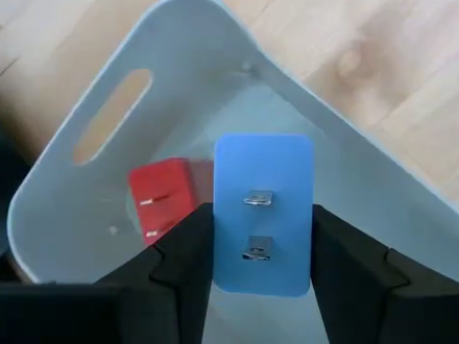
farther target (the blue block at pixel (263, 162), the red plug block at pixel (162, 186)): red plug block
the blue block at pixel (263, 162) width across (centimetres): 2.6
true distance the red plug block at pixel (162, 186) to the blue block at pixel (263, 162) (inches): 3.4
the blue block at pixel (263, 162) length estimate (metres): 0.043
